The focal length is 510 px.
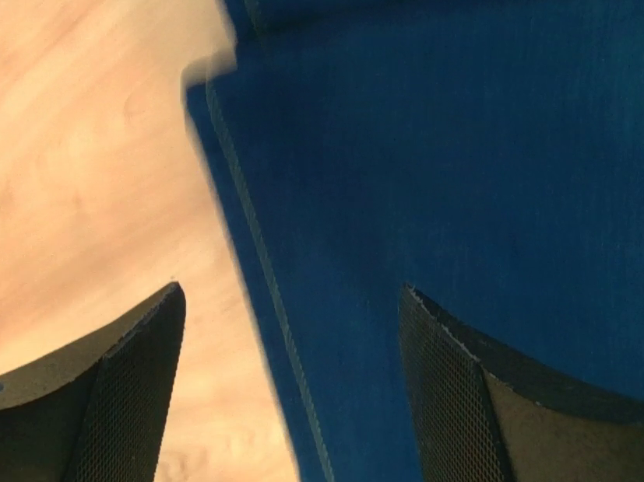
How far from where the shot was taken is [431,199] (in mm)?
210

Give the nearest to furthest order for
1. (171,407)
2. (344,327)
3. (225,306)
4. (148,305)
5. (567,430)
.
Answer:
1. (567,430)
2. (148,305)
3. (344,327)
4. (225,306)
5. (171,407)

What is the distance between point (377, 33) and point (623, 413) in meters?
0.163

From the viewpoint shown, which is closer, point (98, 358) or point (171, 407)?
point (98, 358)

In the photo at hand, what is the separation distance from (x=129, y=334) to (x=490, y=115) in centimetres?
15.4

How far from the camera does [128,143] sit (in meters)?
0.241

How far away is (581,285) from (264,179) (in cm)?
13.6

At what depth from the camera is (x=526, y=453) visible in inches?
2.71

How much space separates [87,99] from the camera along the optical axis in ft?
0.780

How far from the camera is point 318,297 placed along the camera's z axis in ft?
0.765

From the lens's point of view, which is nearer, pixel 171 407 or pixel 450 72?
pixel 450 72

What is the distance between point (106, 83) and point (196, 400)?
17.7 centimetres

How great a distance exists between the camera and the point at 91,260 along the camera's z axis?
10.61 inches

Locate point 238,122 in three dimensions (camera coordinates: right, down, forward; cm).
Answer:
(-3.5, -5.0, 21.1)

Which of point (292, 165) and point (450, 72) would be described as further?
point (292, 165)

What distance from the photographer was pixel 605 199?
0.641 feet

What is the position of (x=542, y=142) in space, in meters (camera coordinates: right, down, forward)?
(0.082, -0.037, 0.193)

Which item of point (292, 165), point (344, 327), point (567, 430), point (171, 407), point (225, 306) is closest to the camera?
point (567, 430)

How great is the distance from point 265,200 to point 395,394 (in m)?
0.111

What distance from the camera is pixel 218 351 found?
27.0 cm

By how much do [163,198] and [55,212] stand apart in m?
0.069

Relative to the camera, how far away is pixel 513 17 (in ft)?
0.593

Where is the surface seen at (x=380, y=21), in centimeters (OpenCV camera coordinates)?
(2.2, -8.3, 19.1)
